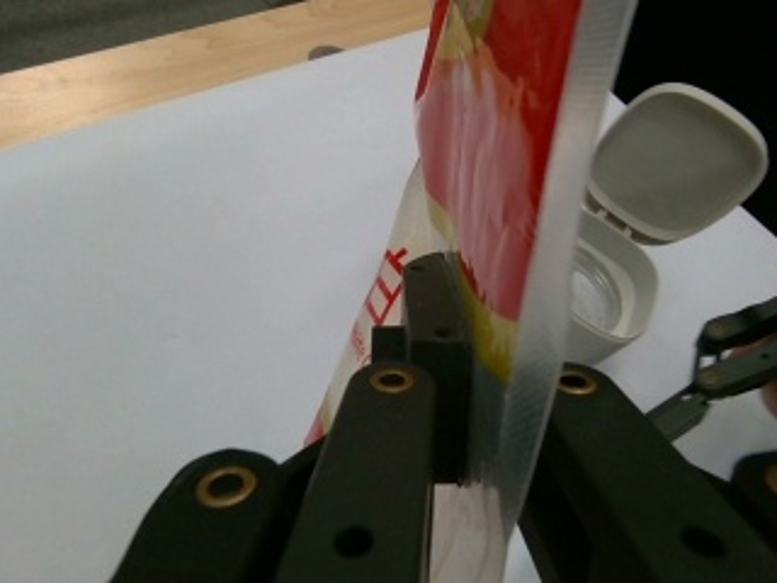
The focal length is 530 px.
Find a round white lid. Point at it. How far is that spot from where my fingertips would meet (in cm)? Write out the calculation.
Where the fingertips would meet: at (442, 301), depth ≈ 11.2 cm
Round white lid: at (681, 163), depth ≈ 26.5 cm
Forward = object depth - fingertip depth = 26.5 - 11.2 = 15.3 cm
Right of the fingertips ≈ 13.4 cm
Down from the fingertips ≈ -6.7 cm
Total distance = sqrt(forward^2 + right^2 + down^2) = sqrt(15.3^2 + 13.4^2 + (-6.7)^2) = 21.4 cm
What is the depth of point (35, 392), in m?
0.257
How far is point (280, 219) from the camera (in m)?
0.353
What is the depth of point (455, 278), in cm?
9.9
